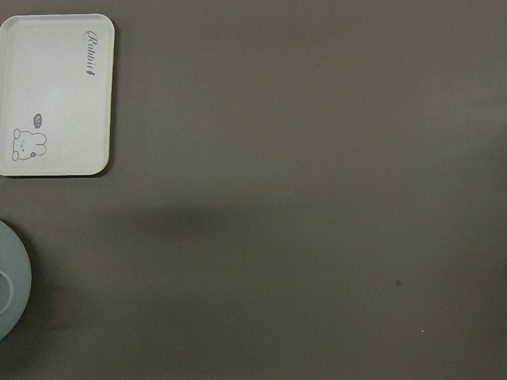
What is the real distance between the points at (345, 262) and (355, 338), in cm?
13.2
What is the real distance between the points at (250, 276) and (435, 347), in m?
0.350
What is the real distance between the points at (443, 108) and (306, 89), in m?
0.261
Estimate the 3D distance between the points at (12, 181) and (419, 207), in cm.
74.5
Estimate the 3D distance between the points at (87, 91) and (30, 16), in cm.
18.6
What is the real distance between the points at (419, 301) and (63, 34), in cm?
83.1
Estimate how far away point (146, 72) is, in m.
0.880
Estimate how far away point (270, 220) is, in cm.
84.8
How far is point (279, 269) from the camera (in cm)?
83.9
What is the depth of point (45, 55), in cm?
88.1
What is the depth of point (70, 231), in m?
0.841
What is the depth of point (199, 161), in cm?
85.9
